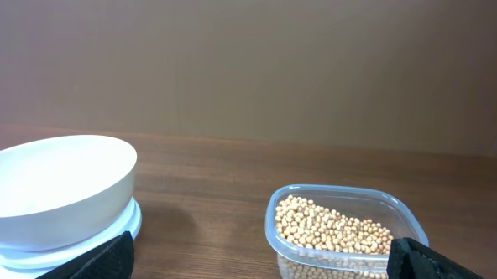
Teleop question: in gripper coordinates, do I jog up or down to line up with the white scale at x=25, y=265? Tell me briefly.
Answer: Shift down.
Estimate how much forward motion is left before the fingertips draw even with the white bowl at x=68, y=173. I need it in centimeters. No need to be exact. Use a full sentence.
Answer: For the fingertips to be even with the white bowl at x=68, y=173, the arm must advance 24 cm.
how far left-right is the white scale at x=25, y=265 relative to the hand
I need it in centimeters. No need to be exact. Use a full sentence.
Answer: The left-right offset of the white scale at x=25, y=265 with respect to the end effector is 23 cm left.
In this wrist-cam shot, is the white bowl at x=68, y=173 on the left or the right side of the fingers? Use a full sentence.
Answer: In this image, the white bowl at x=68, y=173 sits on the gripper's left.
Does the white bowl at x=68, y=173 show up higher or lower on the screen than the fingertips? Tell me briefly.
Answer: In the photo, the white bowl at x=68, y=173 appears higher than the fingertips.
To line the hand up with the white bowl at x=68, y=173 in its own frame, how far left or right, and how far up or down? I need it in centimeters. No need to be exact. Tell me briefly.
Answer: Move 27 cm left and 11 cm down.
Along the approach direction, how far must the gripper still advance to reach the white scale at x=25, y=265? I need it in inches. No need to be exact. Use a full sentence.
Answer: The gripper's remaining advance to be level with the white scale at x=25, y=265 is 5 in.
